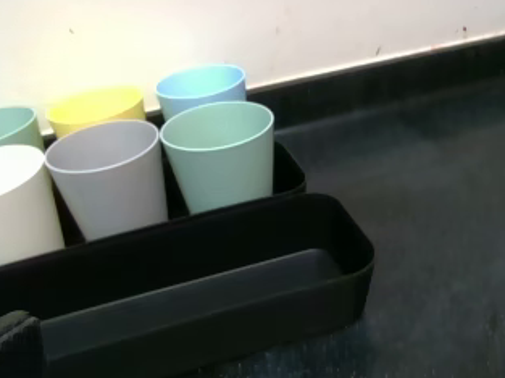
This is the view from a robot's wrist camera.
How wide do my fingers need to spread to hold the teal cup located at [213, 126]?
Answer: About 2.7 inches.
Range to the teal cup located at [213, 126]?
Answer: Its depth is about 15.0 inches.
